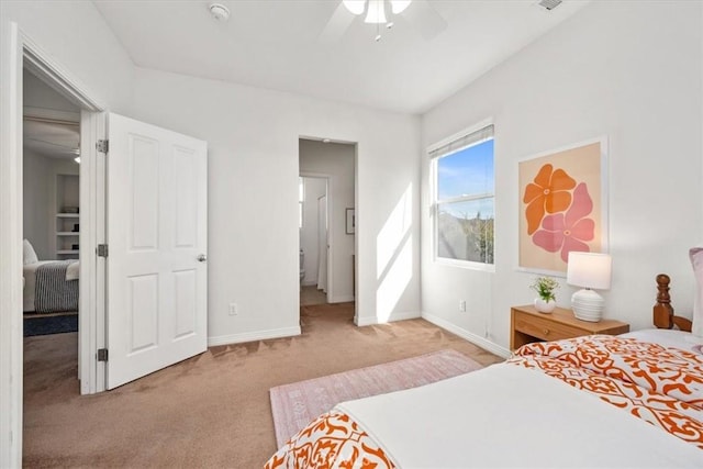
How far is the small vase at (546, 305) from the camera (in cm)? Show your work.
Edge pixels: (533, 304), (556, 306)
Physical size ~ 15.6 cm
Apparent size = sqrt((556 - 533)**2 + (306 - 304)**2) = 23 px
Focal length ~ 300 px
Distance = focal length * physical size / apparent size = 300 * 15.6 / 23 = 203.5 cm
